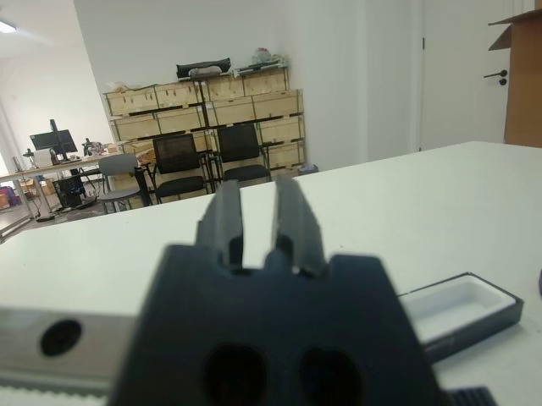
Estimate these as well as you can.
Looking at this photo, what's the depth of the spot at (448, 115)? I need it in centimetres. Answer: 234 cm from the camera.
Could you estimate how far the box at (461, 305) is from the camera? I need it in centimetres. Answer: The depth is 21 cm.
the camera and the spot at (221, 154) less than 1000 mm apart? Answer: no
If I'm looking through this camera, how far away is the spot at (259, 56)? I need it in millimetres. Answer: Approximately 2749 mm.
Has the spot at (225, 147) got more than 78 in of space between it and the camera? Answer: yes
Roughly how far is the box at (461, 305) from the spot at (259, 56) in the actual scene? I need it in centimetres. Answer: 307 cm
